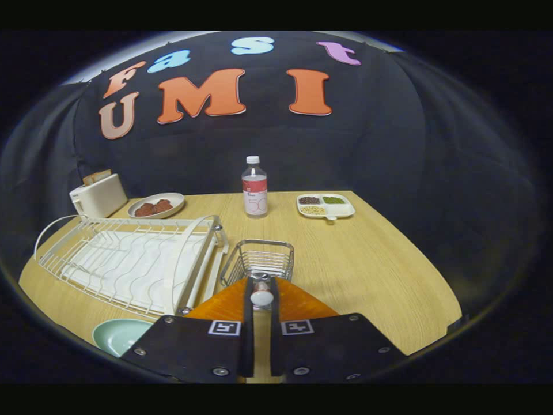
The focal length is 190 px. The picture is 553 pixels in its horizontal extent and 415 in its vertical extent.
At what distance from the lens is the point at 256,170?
0.430 metres

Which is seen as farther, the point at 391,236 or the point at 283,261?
the point at 391,236

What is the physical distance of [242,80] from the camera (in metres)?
0.513

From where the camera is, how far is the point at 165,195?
584mm

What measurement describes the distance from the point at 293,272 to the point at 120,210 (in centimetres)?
64.4

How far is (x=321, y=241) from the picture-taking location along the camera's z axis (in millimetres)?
390

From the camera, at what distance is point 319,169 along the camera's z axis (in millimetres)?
689

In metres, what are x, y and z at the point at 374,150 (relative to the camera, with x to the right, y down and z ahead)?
(0.405, -0.266, 0.666)

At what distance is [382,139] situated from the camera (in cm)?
65.3

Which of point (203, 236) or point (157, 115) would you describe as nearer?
point (203, 236)

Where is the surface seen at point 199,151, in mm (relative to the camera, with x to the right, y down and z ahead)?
(-280, -239, 627)

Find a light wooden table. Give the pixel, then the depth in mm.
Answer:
(372,260), 324 mm

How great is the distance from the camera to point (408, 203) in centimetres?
76.7

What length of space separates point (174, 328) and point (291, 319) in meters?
0.055

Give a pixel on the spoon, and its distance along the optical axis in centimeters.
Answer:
[262,297], 10.0 centimeters

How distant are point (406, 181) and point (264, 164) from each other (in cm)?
65.7

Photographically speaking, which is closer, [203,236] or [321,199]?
[203,236]

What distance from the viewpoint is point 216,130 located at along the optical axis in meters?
0.601

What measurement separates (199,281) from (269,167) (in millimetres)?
525
